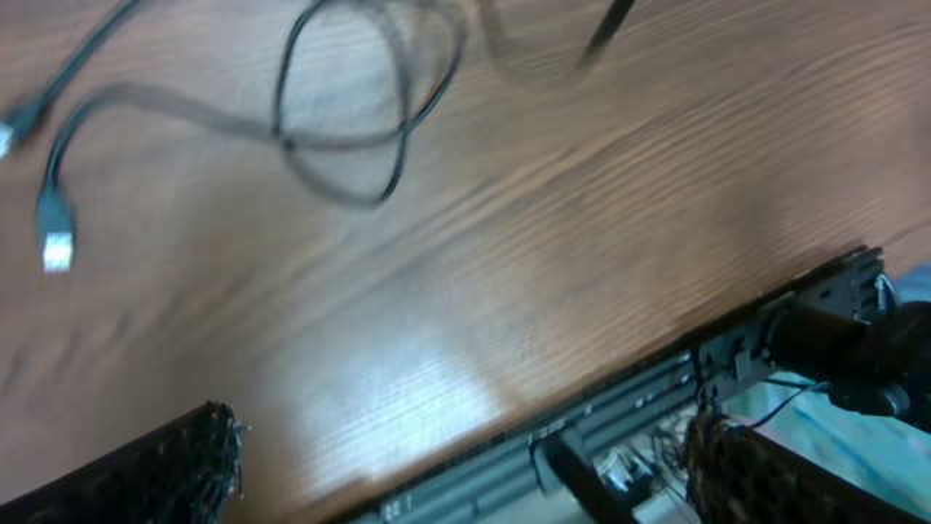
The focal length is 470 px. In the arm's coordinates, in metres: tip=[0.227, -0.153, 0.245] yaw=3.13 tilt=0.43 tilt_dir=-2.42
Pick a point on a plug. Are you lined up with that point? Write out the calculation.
Plug: pixel (53, 210)
Going straight down, the gripper lands at: (350, 248)
Error right in the image ~ -0.170 m
Error up in the image ~ 0.029 m
Image right, in the arm's axes = (cos(yaw), sin(yaw)) = (cos(3.13), sin(3.13)) = (-1.000, 0.012)
Image up, in the arm's axes = (-sin(yaw), cos(yaw)) = (-0.012, -1.000)
Move = error right * image right + error up * image up = -0.170 * (-1.000, 0.012) + 0.029 * (-0.012, -1.000) = (0.170, -0.031) m
Goal = tip + move = (0.227, -0.153) + (0.170, -0.031) = (0.397, -0.184) m
Distance to move = sqrt(0.170**2 + (-0.031)**2) = 0.173 m
Lined up (within 0.02 m)? 0.173 >= 0.02, so no
